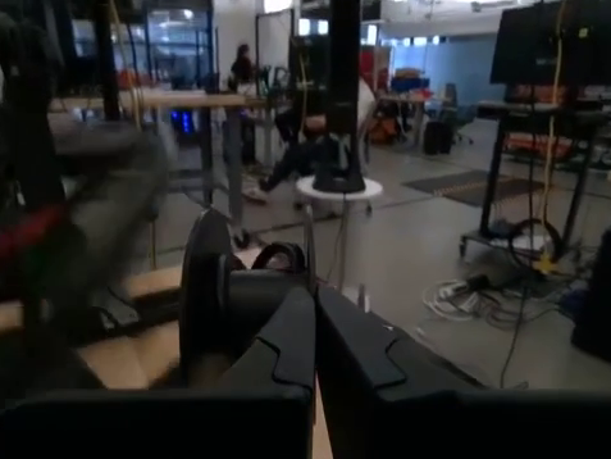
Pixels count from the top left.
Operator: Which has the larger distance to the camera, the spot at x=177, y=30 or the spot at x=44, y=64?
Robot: spot at x=177, y=30
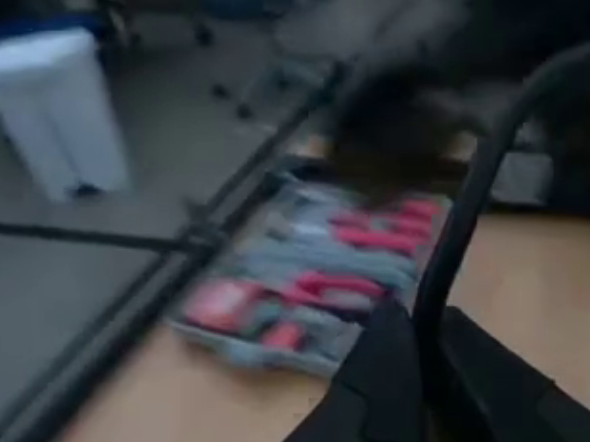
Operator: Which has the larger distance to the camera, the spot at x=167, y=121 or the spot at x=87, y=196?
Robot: spot at x=167, y=121
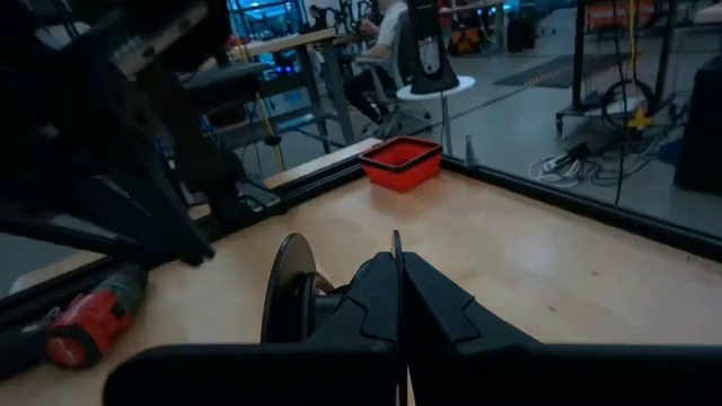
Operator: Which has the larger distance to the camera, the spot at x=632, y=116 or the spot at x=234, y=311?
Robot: spot at x=632, y=116
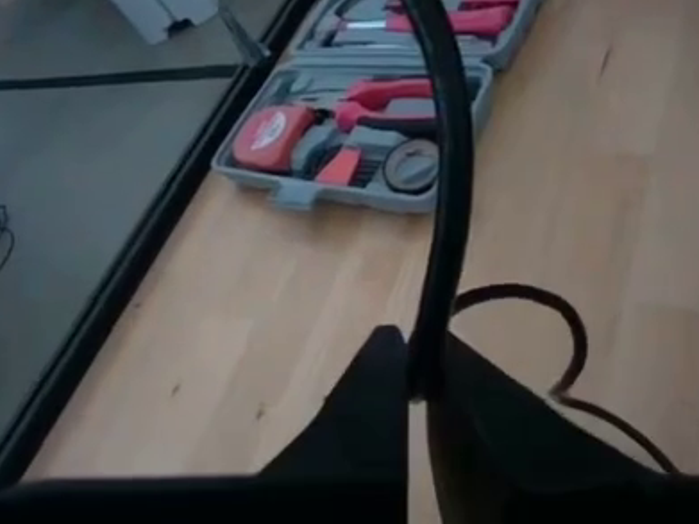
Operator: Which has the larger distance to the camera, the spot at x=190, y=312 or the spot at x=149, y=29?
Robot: spot at x=149, y=29
